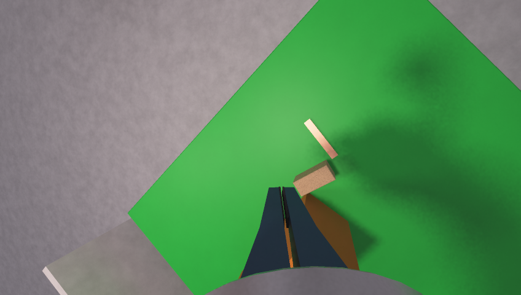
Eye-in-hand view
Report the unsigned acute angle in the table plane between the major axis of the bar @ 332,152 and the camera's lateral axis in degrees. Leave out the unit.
51
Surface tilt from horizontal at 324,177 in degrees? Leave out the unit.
0
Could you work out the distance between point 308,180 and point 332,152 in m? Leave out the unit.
0.06
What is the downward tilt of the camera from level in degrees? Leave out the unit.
71
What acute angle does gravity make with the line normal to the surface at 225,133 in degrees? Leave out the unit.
0
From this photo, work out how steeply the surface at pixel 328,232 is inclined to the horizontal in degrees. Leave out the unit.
90
